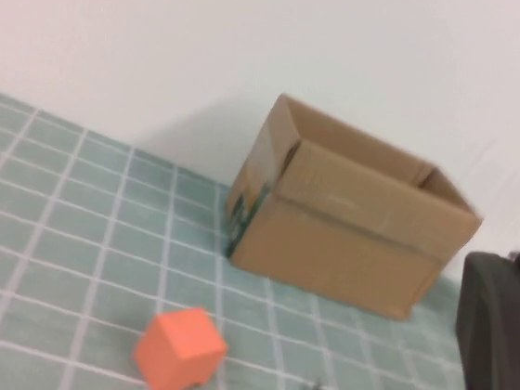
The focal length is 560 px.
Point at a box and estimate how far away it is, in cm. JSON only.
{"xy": [344, 223], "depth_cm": 49.3}
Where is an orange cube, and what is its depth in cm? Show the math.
Pixel: (180, 349)
Endpoints: (136, 363), (220, 336)
Apparent span = √((220 - 136)² + (363 - 336)²) = 88 px
Real span ≈ 5.4 cm
Distance = focal length × real span / apparent span = 560 × 5.4 / 88 = 34.4 cm
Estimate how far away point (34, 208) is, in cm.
43.3
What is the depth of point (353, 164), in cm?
46.2
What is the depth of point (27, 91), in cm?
56.5
